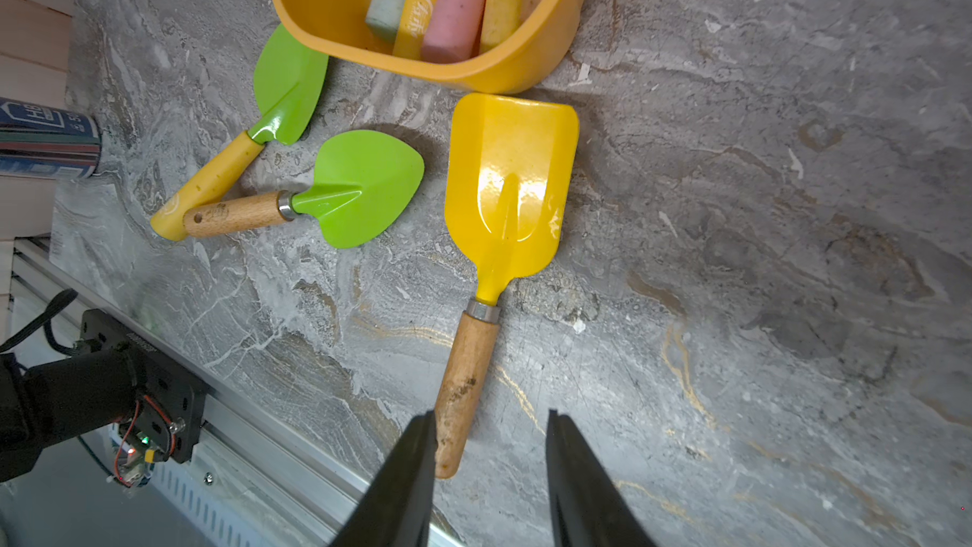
Operator: The yellow shovel seen at (512, 138) or the wooden handle seen at (477, 334) — which is the hand nearer to?
Robot: wooden handle
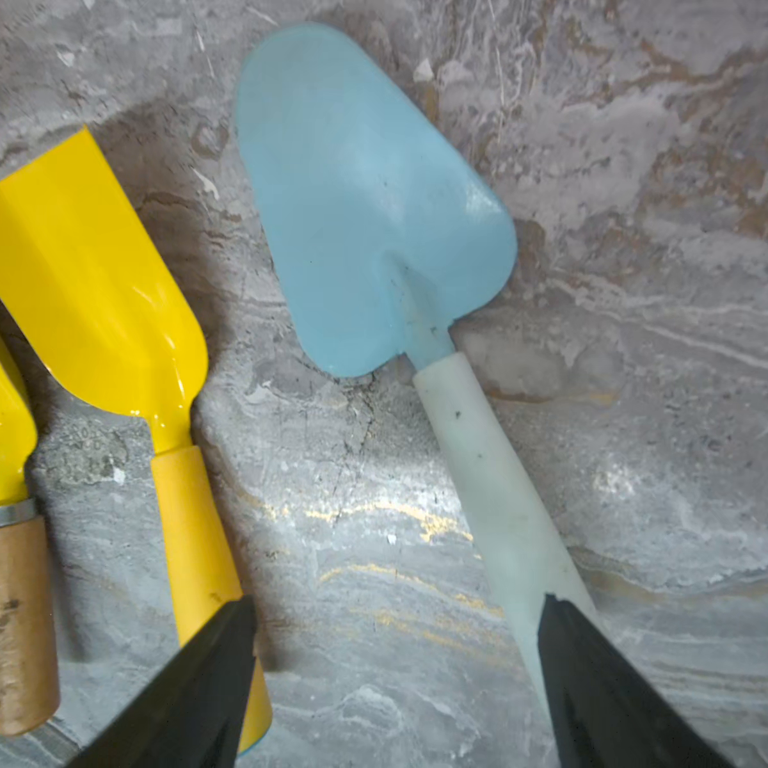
Operator: The white handle seen at (517, 539) or the yellow shovel seen at (52, 233) — which is the hand nearer to?
Robot: white handle
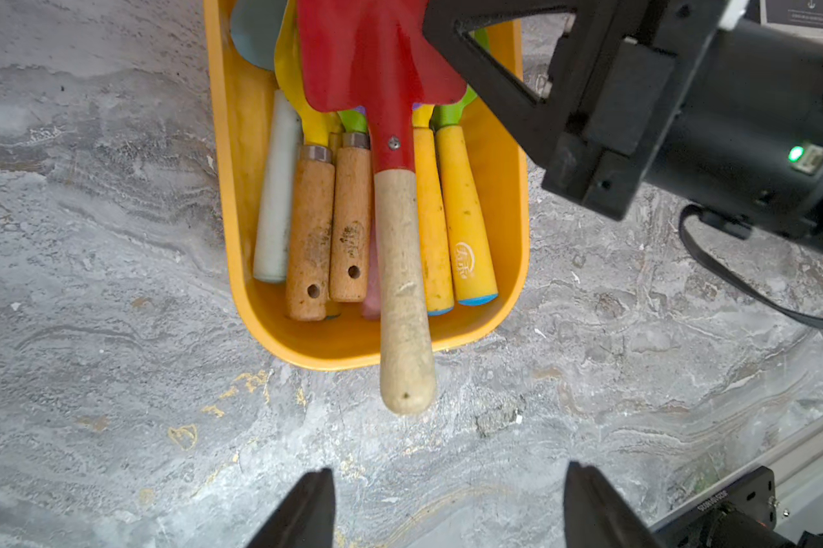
Operator: The wooden handle seen at (406, 365) or the yellow handle seen at (467, 228) — which is the hand nearer to?
Robot: wooden handle
